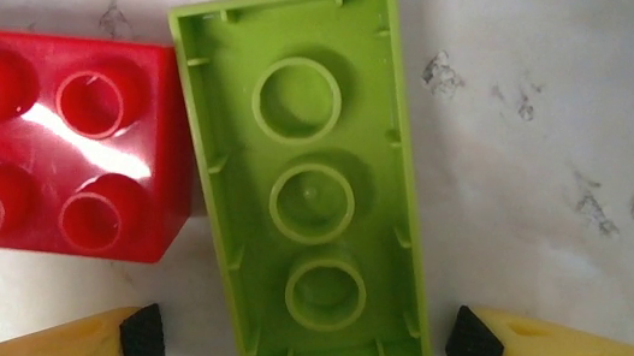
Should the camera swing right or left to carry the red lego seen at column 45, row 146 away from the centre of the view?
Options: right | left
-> right
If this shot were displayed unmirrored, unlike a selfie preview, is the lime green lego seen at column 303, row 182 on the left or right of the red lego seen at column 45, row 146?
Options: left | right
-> right
